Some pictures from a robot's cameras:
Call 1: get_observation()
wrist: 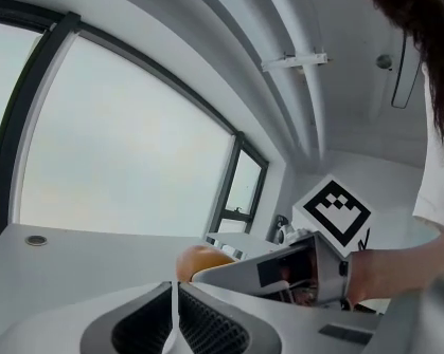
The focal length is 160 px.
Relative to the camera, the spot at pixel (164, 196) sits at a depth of 1.031 m.
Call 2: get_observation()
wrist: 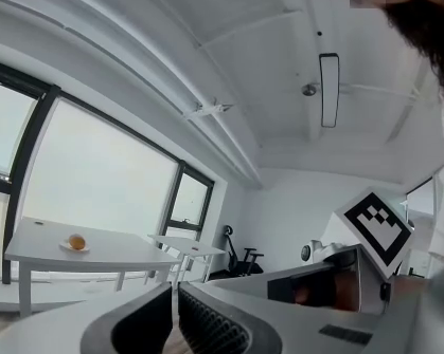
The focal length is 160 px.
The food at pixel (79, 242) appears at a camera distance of 0.443 m.
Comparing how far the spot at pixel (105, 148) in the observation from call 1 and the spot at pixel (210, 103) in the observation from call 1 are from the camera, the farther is the spot at pixel (210, 103) in the observation from call 1.
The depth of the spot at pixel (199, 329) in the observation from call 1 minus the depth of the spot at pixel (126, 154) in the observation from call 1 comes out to -0.727 m.
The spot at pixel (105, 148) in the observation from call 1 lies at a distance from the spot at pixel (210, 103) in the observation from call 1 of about 0.803 m.
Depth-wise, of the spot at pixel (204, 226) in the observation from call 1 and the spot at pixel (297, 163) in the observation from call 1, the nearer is the spot at pixel (204, 226) in the observation from call 1.
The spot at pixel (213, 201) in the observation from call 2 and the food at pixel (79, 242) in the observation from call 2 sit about 2.020 m from each other.
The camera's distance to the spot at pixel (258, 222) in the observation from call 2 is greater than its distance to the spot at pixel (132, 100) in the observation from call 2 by 1.675 m.
